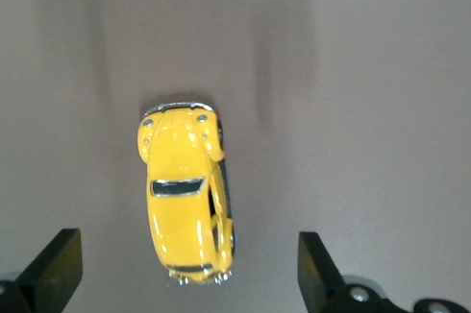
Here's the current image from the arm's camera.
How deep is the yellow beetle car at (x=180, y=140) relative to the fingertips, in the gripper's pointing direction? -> 4.1cm
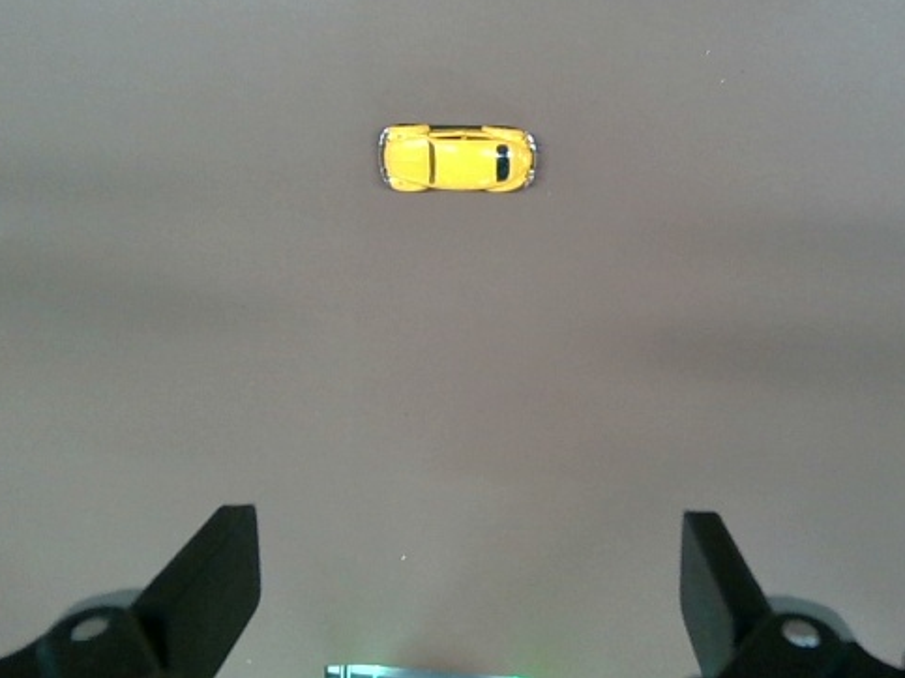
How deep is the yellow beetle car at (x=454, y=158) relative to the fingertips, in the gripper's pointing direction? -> 35.2cm
